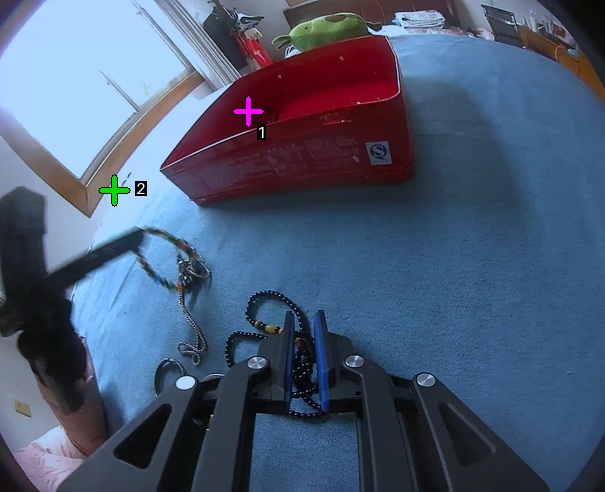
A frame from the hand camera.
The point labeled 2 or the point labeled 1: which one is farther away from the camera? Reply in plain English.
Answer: Looking at the point labeled 2 and the point labeled 1, the one further back is the point labeled 2.
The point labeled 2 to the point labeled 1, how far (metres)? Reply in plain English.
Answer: The vector from the point labeled 2 to the point labeled 1 has a length of 1.327 m.
